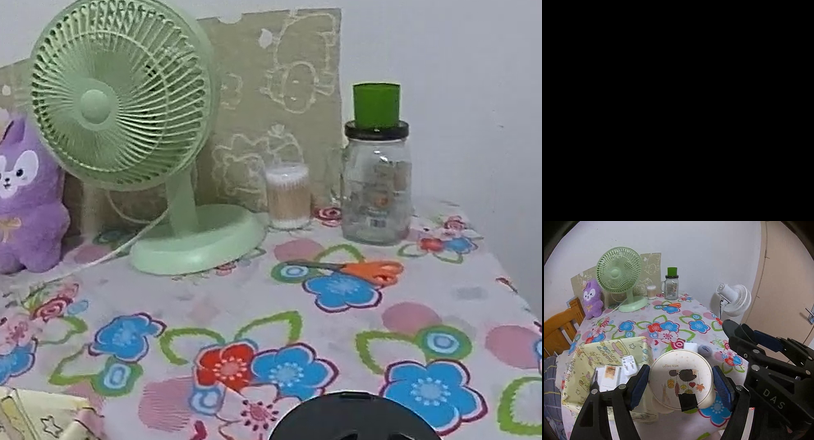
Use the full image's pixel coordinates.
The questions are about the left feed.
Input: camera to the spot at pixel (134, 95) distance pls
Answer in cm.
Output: about 46.1 cm
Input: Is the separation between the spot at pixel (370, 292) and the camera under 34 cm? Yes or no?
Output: no
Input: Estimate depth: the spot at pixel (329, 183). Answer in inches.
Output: about 28.3 in
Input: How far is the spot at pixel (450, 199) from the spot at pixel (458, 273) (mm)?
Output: about 229 mm
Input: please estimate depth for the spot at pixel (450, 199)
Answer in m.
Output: about 0.714 m
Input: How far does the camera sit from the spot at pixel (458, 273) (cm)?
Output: about 51.2 cm
